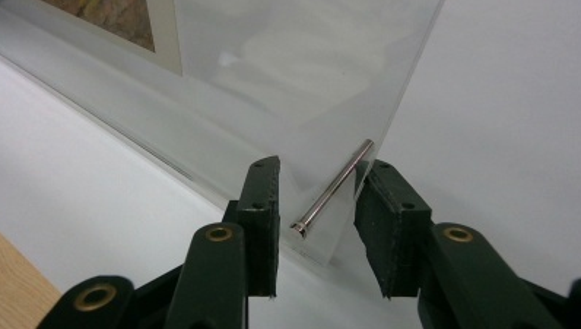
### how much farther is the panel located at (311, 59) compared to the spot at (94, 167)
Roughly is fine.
3 cm

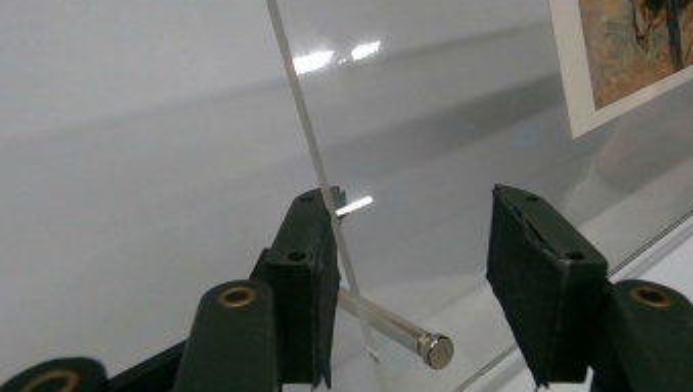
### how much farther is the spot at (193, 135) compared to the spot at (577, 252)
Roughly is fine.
11 cm

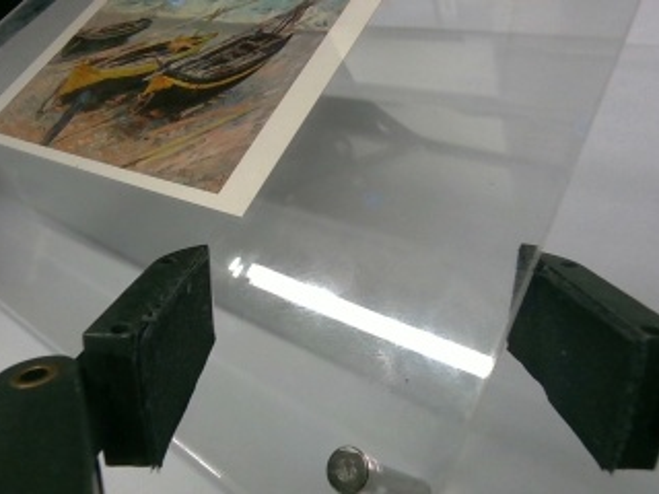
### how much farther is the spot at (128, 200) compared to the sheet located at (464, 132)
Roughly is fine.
5 cm

